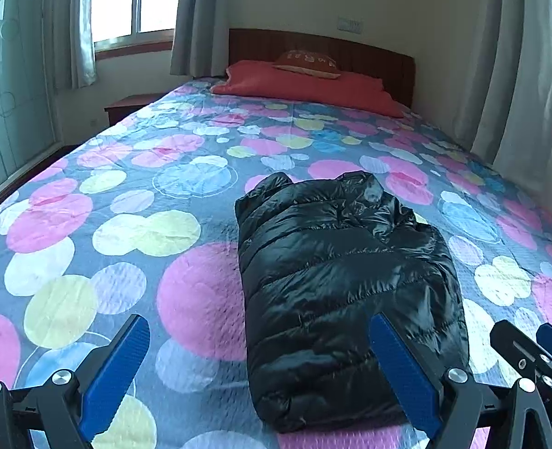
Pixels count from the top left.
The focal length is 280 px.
From the lens, the spot at (223, 316) is about 28.6 centimetres away.
The camera's distance to the spot at (275, 64) comes out to 138.5 centimetres.
The distance between the lens and the spot at (210, 242) is 38.2 centimetres.
Depth comparison of the spot at (125, 340) and the spot at (291, 207): the farther is the spot at (291, 207).
From where the picture was taken, the spot at (414, 107) is about 164.5 centimetres away.
Measured point to point, the spot at (414, 107) and the spot at (275, 64) are 97.3 centimetres apart.
Seen from the camera, the spot at (357, 359) lies at a depth of 16.9 centimetres.
The spot at (125, 340) lies at a distance from the spot at (291, 207) of about 26.1 centimetres.
